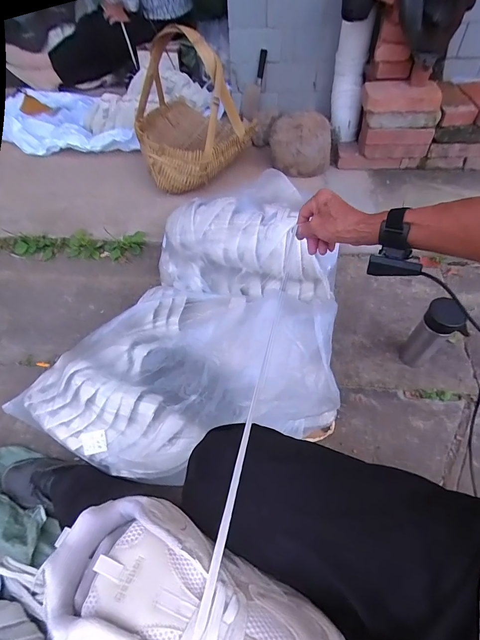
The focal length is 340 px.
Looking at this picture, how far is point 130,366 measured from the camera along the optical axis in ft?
2.194

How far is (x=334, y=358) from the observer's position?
34.55 inches

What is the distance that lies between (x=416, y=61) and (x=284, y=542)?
1.308 metres

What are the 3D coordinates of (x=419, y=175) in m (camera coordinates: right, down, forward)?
(0.691, -0.558, 1.315)

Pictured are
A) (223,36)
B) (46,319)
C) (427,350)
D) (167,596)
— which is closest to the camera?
(167,596)

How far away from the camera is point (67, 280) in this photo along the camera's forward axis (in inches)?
42.96

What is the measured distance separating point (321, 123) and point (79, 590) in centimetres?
139.4

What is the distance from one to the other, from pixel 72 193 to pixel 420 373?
1359 mm

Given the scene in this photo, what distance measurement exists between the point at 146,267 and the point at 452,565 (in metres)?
1.007

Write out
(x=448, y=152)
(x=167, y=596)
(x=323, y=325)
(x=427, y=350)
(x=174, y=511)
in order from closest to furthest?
(x=167, y=596) → (x=174, y=511) → (x=323, y=325) → (x=427, y=350) → (x=448, y=152)

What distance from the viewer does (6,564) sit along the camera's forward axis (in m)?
0.609

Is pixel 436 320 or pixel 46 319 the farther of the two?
pixel 46 319

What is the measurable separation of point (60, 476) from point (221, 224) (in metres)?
0.620

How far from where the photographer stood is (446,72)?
4.027ft

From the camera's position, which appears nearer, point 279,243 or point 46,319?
point 279,243

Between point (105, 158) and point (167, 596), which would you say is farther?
point (105, 158)

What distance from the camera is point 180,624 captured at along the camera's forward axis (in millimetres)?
250

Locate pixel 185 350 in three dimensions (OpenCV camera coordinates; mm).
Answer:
(-108, 61, 684)

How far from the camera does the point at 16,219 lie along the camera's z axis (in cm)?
119.5

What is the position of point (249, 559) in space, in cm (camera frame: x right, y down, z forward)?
(0.9, 22.6, 32.1)

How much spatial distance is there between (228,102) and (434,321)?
877 mm

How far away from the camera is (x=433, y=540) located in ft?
1.016

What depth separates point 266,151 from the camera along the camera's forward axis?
141.2 cm
